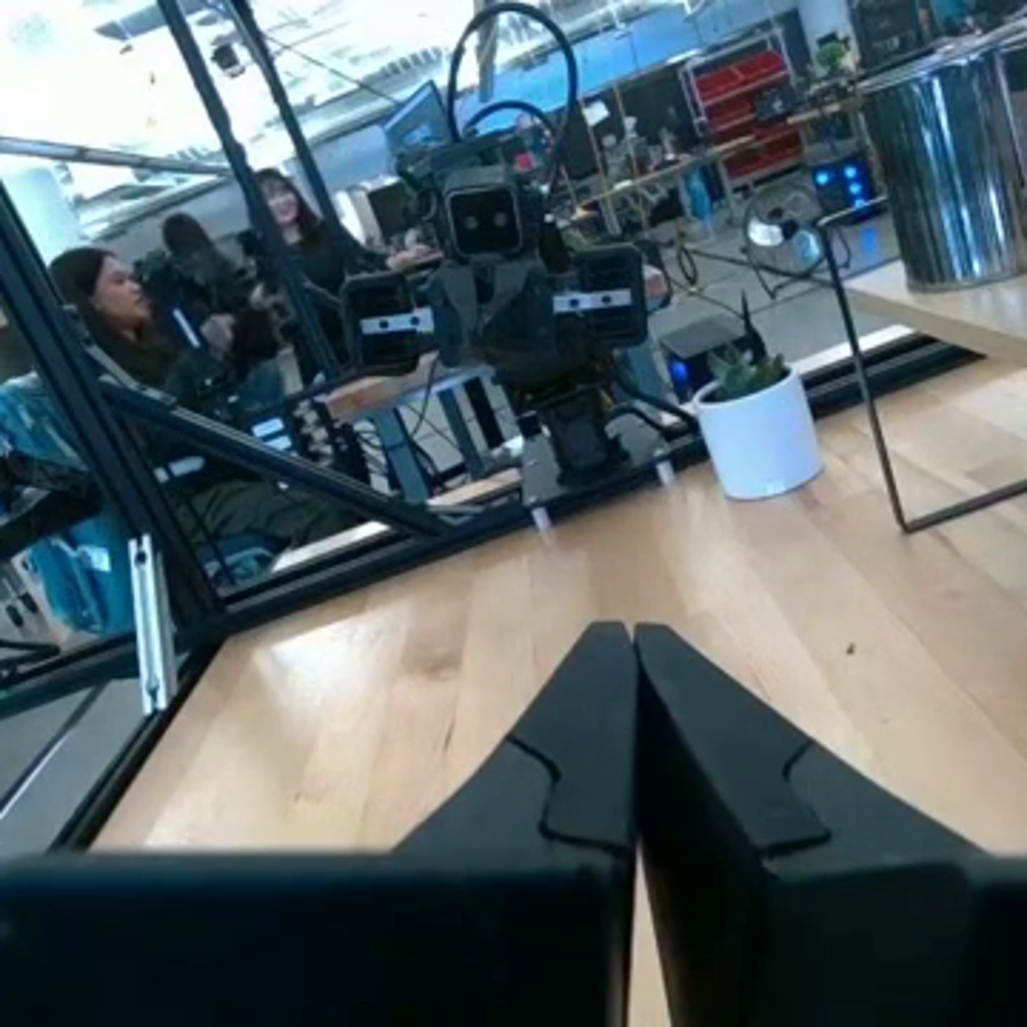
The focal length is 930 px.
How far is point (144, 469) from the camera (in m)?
0.76
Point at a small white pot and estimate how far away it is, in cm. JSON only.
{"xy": [760, 426], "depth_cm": 62.4}
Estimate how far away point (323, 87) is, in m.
3.98
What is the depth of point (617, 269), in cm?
57.5
